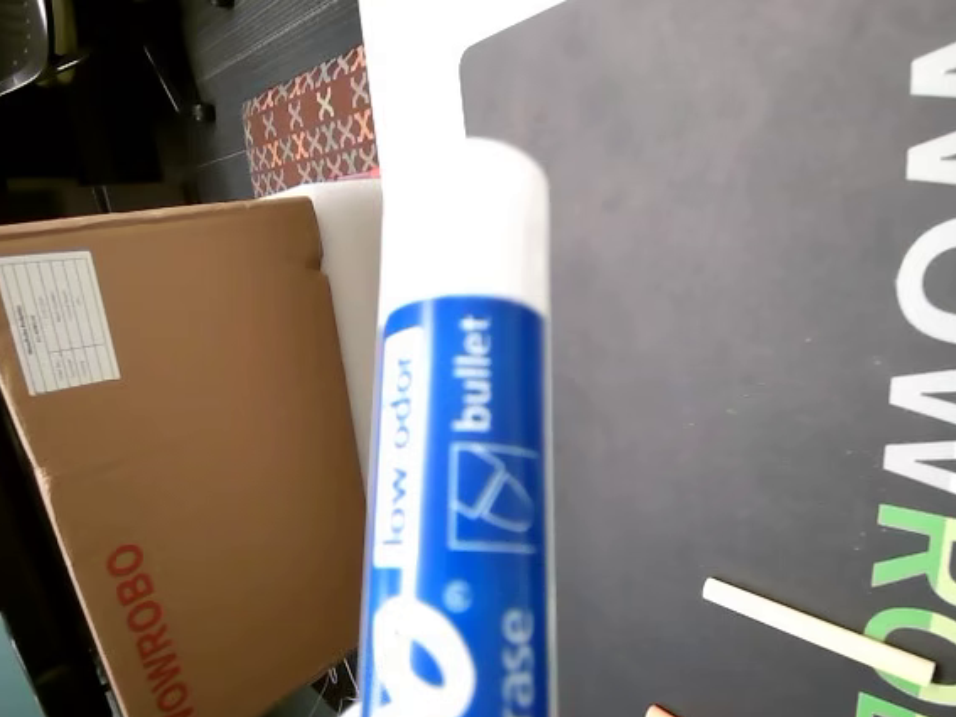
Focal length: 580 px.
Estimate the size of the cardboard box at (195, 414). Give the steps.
True size: about 40.6 cm
Endpoints: (113, 215), (307, 684)
Size in the image = sqrt((307 - 113)^2 + (684 - 215)^2) = 508 px
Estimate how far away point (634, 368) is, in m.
0.263
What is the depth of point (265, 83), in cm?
153.6
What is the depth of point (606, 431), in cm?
28.4
